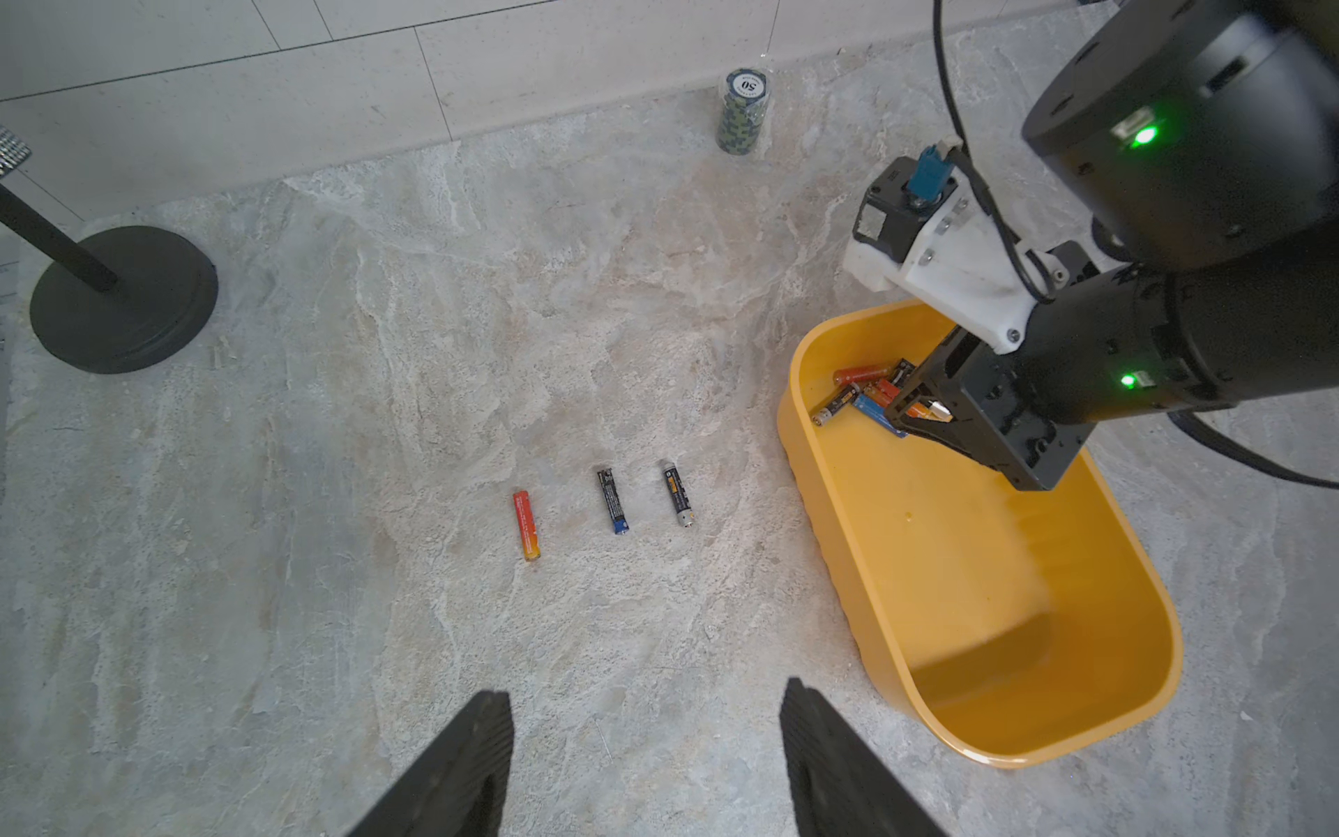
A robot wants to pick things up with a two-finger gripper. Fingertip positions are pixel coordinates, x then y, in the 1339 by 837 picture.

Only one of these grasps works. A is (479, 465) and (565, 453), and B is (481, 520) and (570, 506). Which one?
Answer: B

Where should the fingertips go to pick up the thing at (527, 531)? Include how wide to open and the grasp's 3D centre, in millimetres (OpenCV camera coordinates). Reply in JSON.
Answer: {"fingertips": [[505, 534], [553, 518]], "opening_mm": 31, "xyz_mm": [-81, 57, 304]}

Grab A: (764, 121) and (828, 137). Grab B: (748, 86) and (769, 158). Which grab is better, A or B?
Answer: B

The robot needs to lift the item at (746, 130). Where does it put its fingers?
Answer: [[708, 114], [771, 130]]

